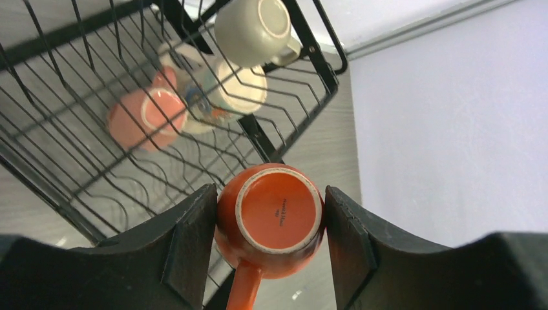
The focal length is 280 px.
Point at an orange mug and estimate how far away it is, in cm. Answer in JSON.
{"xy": [269, 230], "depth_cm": 12.2}
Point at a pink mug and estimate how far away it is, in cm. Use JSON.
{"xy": [147, 113], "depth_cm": 30.5}
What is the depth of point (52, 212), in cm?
33.4
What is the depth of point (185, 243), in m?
0.091
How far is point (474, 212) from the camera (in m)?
0.614
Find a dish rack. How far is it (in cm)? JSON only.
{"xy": [81, 59], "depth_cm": 35.9}
